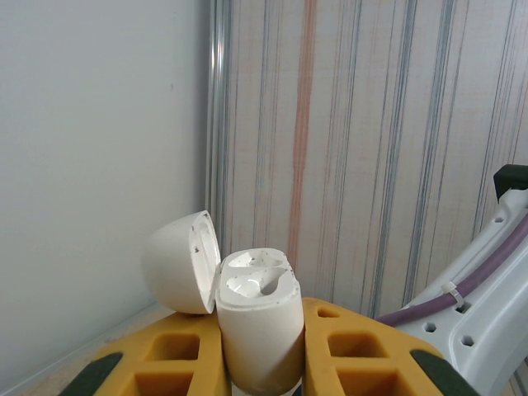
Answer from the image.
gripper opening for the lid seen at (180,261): 2 cm.
